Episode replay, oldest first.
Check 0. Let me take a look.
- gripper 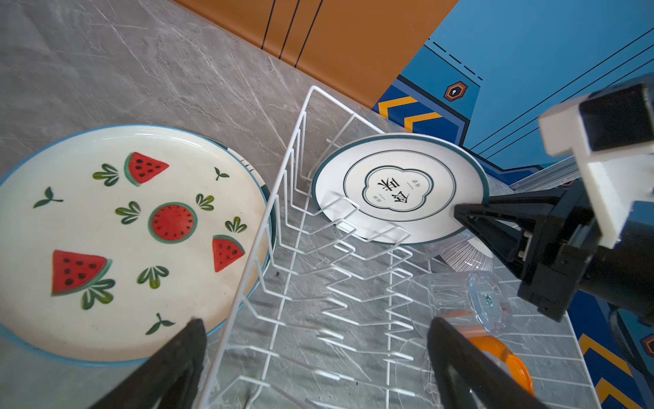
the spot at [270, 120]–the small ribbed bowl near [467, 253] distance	36.7 cm
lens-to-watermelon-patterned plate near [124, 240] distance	19.4 cm
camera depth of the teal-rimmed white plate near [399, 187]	25.4 cm
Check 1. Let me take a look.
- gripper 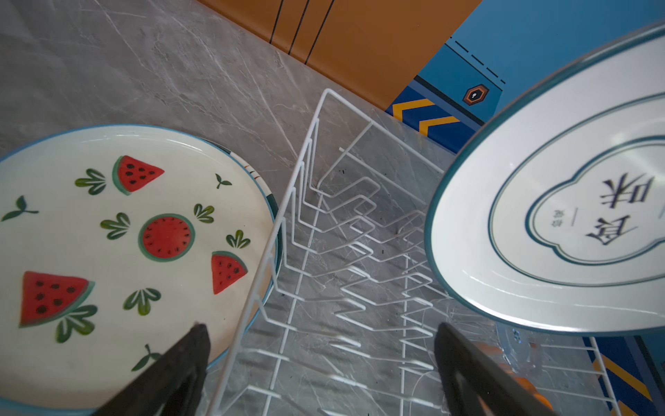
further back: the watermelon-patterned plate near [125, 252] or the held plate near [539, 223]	The watermelon-patterned plate
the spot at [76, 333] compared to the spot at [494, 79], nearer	The spot at [76, 333]
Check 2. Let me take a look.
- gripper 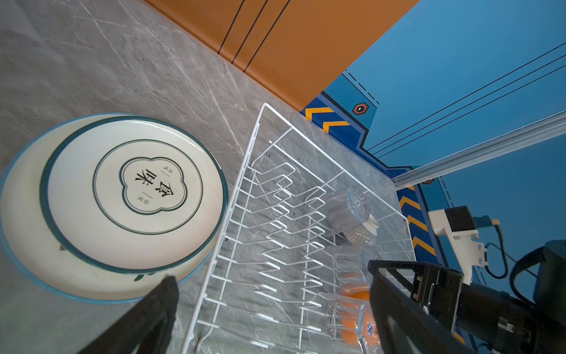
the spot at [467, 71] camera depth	49.9 cm
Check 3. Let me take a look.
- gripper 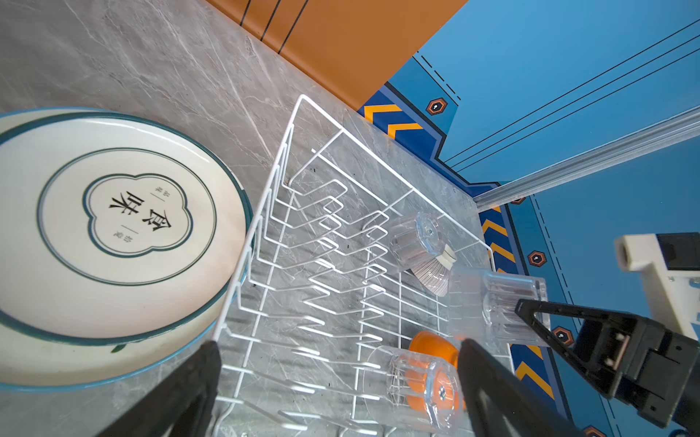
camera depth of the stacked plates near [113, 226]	19.7 cm
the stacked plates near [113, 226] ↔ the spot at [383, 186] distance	42.9 cm
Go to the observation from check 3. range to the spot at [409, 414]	27.3 cm
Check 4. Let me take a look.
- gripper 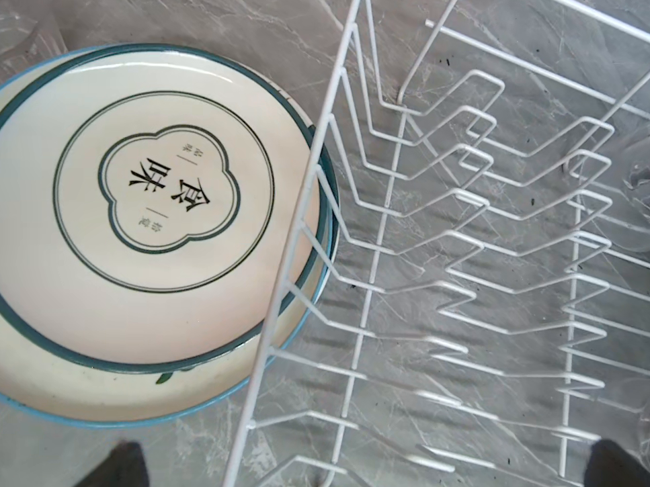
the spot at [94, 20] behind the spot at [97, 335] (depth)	8.6 cm
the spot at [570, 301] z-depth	33.0 cm
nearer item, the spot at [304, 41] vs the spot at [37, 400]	The spot at [37, 400]
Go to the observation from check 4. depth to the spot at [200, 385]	24.2 cm
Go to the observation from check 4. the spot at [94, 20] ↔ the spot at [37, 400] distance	23.7 cm
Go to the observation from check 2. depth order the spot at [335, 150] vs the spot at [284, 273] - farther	The spot at [335, 150]
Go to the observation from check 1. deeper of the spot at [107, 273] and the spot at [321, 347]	The spot at [321, 347]
